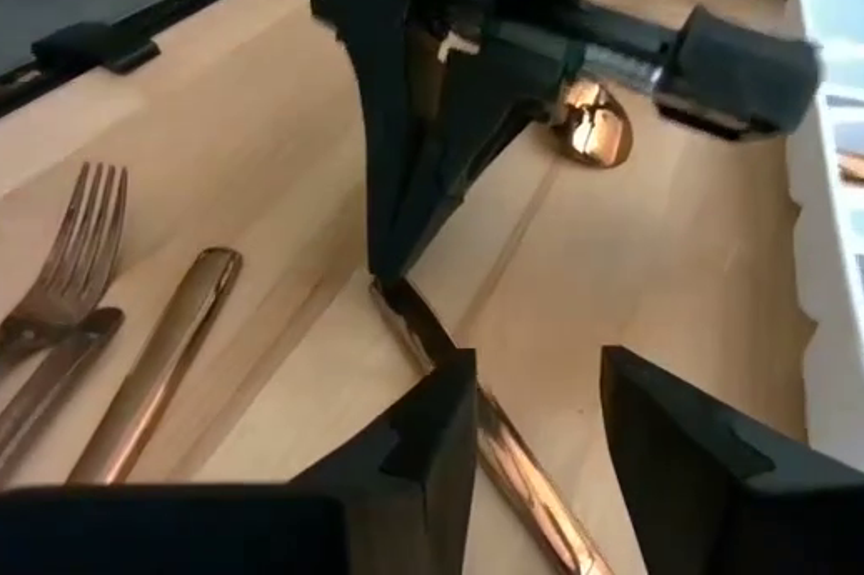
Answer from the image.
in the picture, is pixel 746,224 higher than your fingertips yes
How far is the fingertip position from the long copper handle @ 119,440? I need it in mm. 119
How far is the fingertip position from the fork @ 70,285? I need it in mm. 163
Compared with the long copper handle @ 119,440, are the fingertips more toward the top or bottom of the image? top
